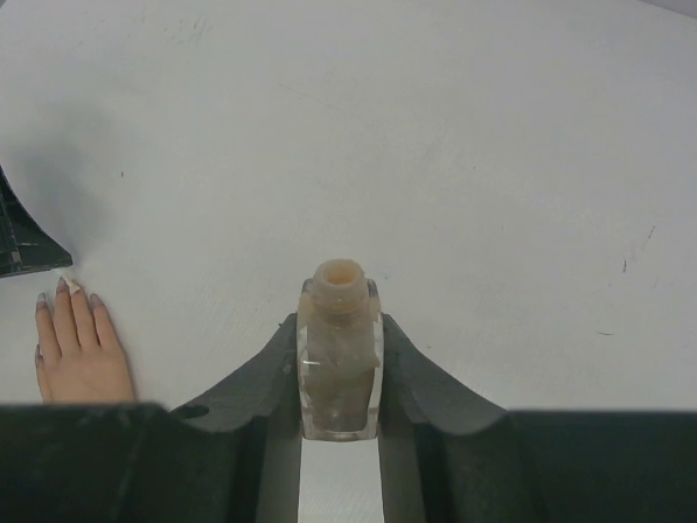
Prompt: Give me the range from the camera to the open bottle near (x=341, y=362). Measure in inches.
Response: 4.2in.

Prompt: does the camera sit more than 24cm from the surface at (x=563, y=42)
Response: Yep.

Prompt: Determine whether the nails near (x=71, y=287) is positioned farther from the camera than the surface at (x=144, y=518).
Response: Yep.

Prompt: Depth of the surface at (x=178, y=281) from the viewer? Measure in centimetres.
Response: 46.9cm.

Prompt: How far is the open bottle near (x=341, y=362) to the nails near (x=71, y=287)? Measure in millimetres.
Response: 462mm.

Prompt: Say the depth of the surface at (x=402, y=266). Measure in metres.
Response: 0.448m.

